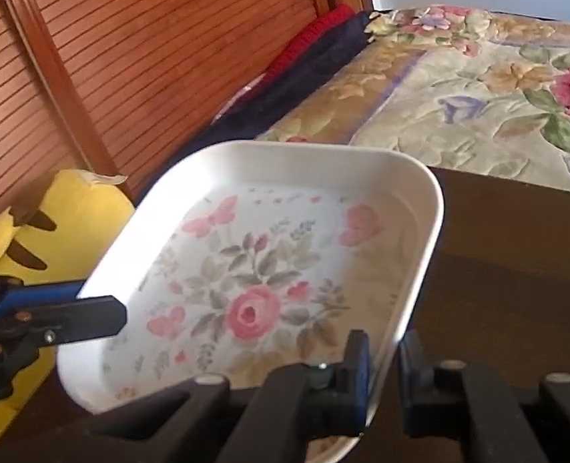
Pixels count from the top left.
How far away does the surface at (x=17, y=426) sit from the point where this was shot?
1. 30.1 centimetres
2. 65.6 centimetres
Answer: 1
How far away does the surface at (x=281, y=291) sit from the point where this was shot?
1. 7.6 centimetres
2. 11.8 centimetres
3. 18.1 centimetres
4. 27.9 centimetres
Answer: 3
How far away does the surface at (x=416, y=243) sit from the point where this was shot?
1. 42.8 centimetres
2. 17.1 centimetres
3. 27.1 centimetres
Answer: 2
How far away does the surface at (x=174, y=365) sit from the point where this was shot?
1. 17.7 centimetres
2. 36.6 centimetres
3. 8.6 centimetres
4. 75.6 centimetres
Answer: 1
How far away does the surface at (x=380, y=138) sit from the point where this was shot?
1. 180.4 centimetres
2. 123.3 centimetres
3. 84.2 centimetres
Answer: 3
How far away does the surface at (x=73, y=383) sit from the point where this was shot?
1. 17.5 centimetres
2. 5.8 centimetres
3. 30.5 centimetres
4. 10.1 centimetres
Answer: 1
